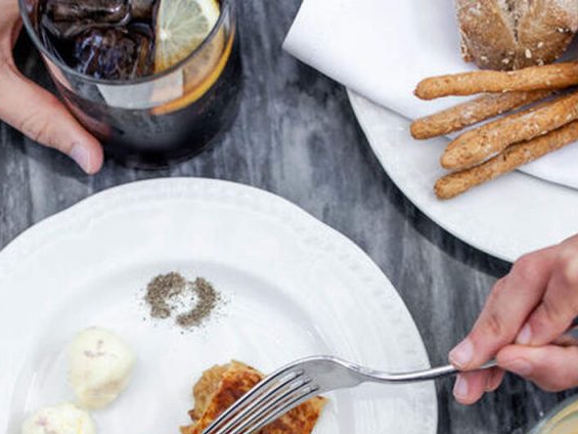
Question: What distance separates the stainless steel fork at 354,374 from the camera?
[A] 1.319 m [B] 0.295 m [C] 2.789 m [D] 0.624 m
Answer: D

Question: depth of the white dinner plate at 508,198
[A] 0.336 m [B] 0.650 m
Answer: B

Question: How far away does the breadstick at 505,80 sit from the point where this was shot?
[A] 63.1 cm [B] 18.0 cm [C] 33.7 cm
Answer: A

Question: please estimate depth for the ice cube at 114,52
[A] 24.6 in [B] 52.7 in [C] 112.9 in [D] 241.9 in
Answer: A

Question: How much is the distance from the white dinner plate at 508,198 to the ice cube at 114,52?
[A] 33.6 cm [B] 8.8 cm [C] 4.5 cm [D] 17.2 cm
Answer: D

